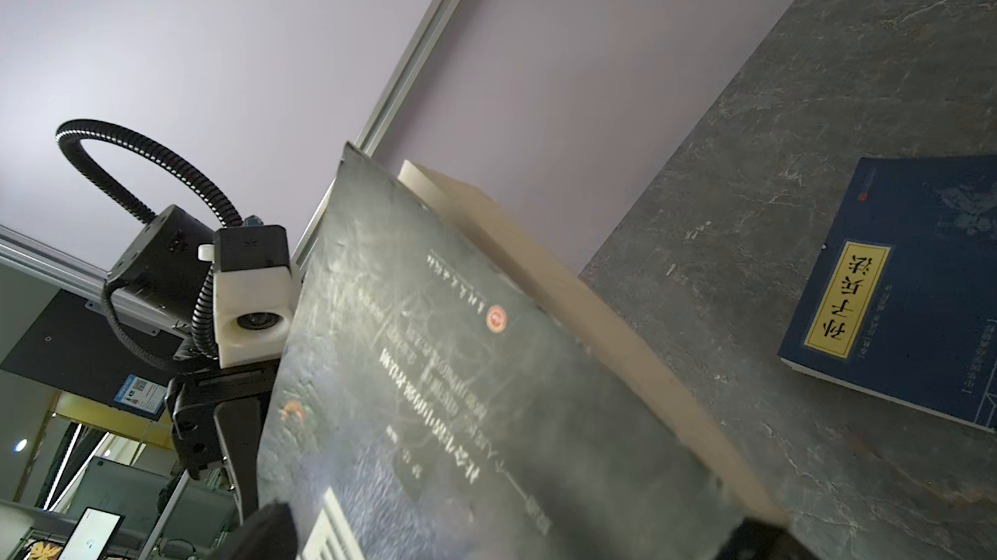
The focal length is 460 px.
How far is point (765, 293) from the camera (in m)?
0.46
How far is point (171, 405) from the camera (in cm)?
26.0
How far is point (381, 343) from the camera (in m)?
0.13
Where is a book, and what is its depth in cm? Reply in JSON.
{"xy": [940, 252], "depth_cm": 33.0}
